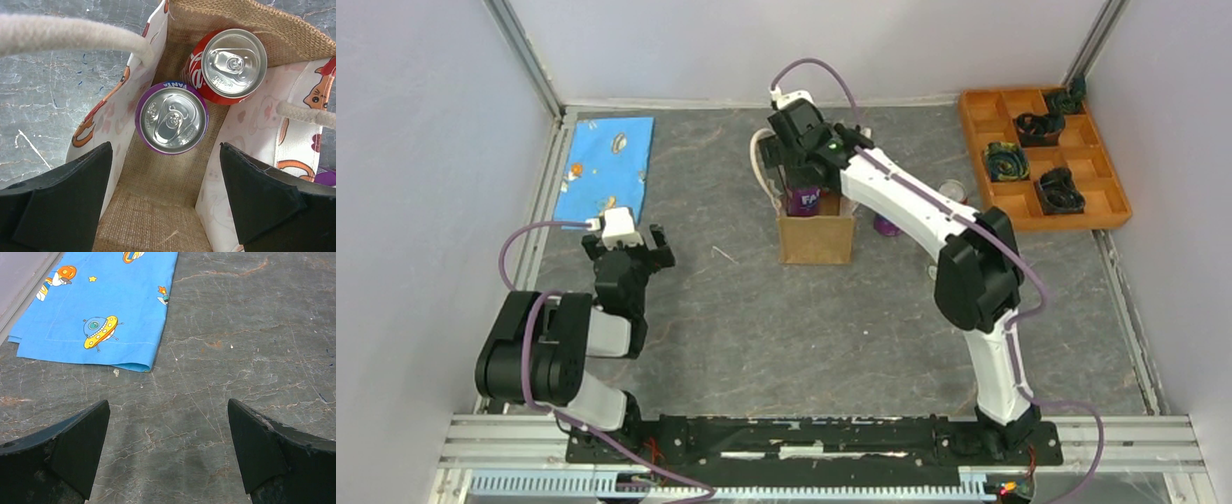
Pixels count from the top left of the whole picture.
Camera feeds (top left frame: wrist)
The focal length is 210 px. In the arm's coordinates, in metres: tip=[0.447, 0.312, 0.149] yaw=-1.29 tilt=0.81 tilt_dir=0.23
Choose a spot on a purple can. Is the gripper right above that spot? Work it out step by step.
Purple can: pixel (171, 119)
Going straight down, the gripper lands at: (164, 145)
Error right in the picture ≈ 0.006 m
Error up in the picture ≈ 0.021 m
Picture right, in the arm's axes = (cos(yaw), sin(yaw)) = (cos(-1.29), sin(-1.29)) = (0.277, -0.961)
Picture up, in the arm's axes = (-sin(yaw), cos(yaw)) = (0.961, 0.277)
Move = error right × picture right + error up × picture up = 0.006 × (0.277, -0.961) + 0.021 × (0.961, 0.277) = (0.022, 0.000) m
Goal = tip + move = (0.447, 0.312) + (0.022, 0.000) = (0.469, 0.312) m
Length of the move = √(0.022² + 0.000²) = 0.022 m
Lined up (within 0.02 m)? 0.022 ≥ 0.02, so no
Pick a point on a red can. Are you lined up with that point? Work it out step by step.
Red can: pixel (231, 60)
Going straight down, the gripper lands at: (164, 145)
Error right in the picture ≈ 0.053 m
Error up in the picture ≈ 0.069 m
Picture right, in the arm's axes = (cos(yaw), sin(yaw)) = (cos(-1.29), sin(-1.29)) = (0.277, -0.961)
Picture up, in the arm's axes = (-sin(yaw), cos(yaw)) = (0.961, 0.277)
Move = error right × picture right + error up × picture up = 0.053 × (0.277, -0.961) + 0.069 × (0.961, 0.277) = (0.081, -0.032) m
Goal = tip + move = (0.447, 0.312) + (0.081, -0.032) = (0.528, 0.280) m
Length of the move = √(0.081² + (-0.032)²) = 0.087 m
Lined up (within 0.02 m)? 0.087 ≥ 0.02, so no
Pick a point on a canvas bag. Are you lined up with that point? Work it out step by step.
Canvas bag: pixel (152, 220)
Going straight down, the gripper lands at: (164, 145)
Error right in the picture ≈ -0.010 m
Error up in the picture ≈ -0.082 m
Picture right, in the arm's axes = (cos(yaw), sin(yaw)) = (cos(-1.29), sin(-1.29)) = (0.277, -0.961)
Picture up, in the arm's axes = (-sin(yaw), cos(yaw)) = (0.961, 0.277)
Move = error right × picture right + error up × picture up = -0.010 × (0.277, -0.961) + (-0.082) × (0.961, 0.277) = (-0.082, -0.013) m
Goal = tip + move = (0.447, 0.312) + (-0.082, -0.013) = (0.365, 0.299) m
Length of the move = √((-0.082)² + (-0.013)²) = 0.083 m
Lined up (within 0.02 m)? 0.083 ≥ 0.02, so no
